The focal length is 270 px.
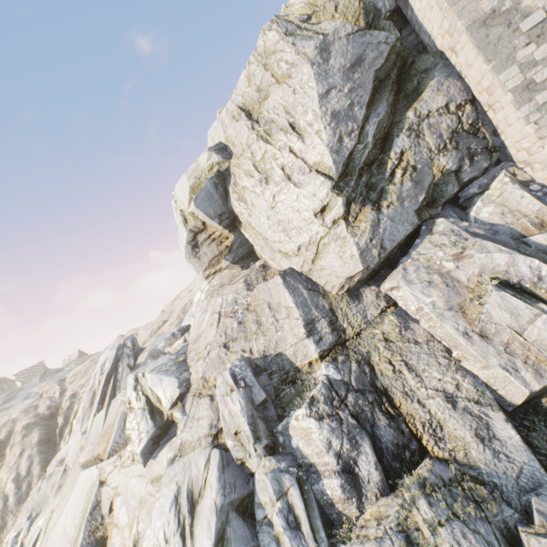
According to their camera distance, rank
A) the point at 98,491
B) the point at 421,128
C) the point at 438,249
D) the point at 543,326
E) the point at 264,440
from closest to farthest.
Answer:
the point at 543,326 → the point at 264,440 → the point at 438,249 → the point at 421,128 → the point at 98,491

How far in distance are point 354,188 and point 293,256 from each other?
470cm

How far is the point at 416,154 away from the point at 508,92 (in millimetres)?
3567

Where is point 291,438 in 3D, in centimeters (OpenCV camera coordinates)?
(73, 652, 1084)

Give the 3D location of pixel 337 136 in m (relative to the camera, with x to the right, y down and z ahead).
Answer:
(2.85, -6.13, 12.23)

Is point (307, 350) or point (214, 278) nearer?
point (307, 350)

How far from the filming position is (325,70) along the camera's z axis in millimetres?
12594

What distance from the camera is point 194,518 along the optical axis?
10406 mm

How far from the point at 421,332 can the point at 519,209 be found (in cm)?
651

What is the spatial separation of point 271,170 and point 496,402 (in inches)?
538

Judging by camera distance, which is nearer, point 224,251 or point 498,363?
point 498,363

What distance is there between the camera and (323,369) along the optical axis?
11656 mm

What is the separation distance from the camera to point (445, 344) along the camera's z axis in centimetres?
1076

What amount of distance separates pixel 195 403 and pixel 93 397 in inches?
493

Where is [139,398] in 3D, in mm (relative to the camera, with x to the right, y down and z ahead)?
(-7871, 7368, 16094)

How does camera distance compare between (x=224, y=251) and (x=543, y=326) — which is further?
(x=224, y=251)

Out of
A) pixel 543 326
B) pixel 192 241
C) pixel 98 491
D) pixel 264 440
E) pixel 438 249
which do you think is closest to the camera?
pixel 543 326

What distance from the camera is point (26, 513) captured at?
19484mm

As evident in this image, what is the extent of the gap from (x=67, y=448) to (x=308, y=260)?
85.2 ft

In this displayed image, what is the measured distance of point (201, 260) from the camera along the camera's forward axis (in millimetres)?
20875

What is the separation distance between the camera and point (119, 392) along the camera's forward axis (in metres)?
19.9

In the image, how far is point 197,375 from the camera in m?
15.4

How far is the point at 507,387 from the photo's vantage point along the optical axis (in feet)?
30.2
